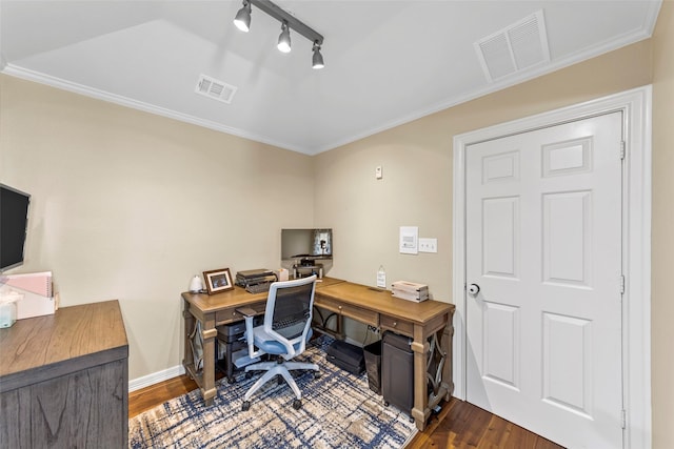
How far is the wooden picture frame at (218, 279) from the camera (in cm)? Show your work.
Edges: (204, 283), (232, 277)
Real size ≈ 27.2 cm
Apparent size = √((232 - 204)² + (283 - 277)²) = 29 px
Focal length ≈ 260 px
Distance from the camera = focal length × real size / apparent size = 260 × 27.2 / 29 = 243.9 cm
